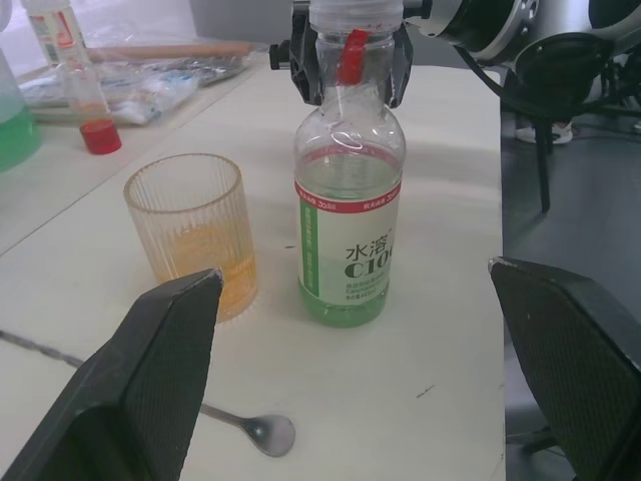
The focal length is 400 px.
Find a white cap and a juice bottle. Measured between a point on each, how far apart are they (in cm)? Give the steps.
White cap: pixel (331, 15), depth ≈ 15.2 cm
Juice bottle: pixel (351, 142), depth ≈ 18.5 cm
Gap across the image ≈ 4.3 cm
Depth gap = 18.5 - 15.2 = 3.3 cm
Straight-line distance = √(gap across the image² + depth gap²) = √(4.3² + 3.3²) = 5.4 cm
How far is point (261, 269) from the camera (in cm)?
30.2
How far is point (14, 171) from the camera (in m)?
0.43
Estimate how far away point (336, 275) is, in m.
0.22
